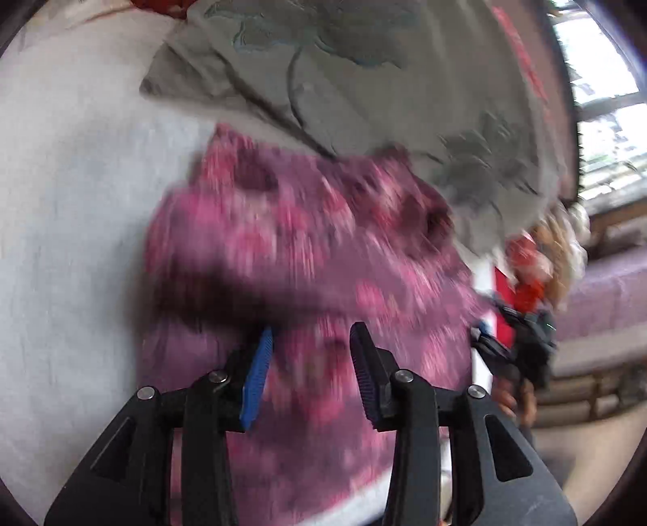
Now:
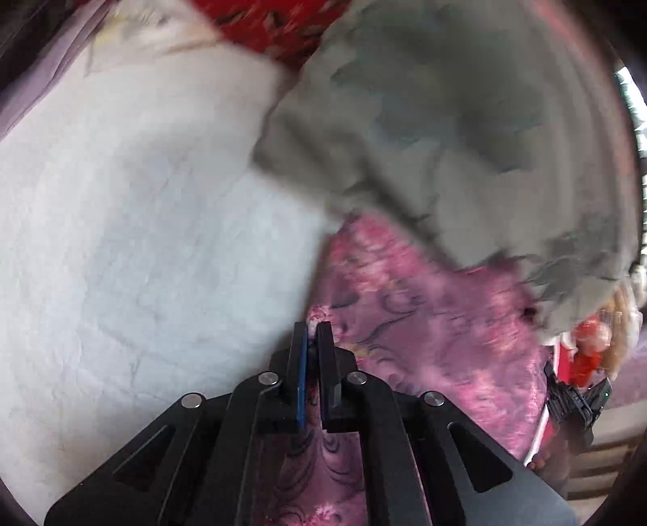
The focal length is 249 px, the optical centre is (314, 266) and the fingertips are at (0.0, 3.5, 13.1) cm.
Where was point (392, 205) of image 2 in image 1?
[260, 105]
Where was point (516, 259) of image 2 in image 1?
[407, 152]
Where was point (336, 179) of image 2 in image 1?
[206, 89]
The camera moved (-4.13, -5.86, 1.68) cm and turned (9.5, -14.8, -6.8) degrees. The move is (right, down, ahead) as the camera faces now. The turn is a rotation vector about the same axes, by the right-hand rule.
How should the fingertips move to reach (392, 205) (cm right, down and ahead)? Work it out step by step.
In image 1: (260, 105)
Lens distortion: too large to triangulate
Depth: about 14.4 cm
Right of the camera: about 4.8 cm
Down from the camera: about -3.7 cm
Offset = (right, down, depth) - fingertips = (4.8, -3.7, 14.4) - (0.0, 3.5, 13.1) = (4.8, -7.2, 1.3) cm
If I closed now, would that point be between the fingertips? no
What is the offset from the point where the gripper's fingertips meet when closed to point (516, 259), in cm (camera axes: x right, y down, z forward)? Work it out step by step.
In image 1: (407, 152)
Lens distortion: too large to triangulate
Depth: about 17.0 cm
Right of the camera: about 18.2 cm
Down from the camera: about -0.6 cm
Offset = (right, down, depth) - fingertips = (18.2, -0.6, 17.0) - (0.0, 3.5, 13.1) = (18.2, -4.1, 3.9) cm
If I closed now, would that point be between the fingertips? no
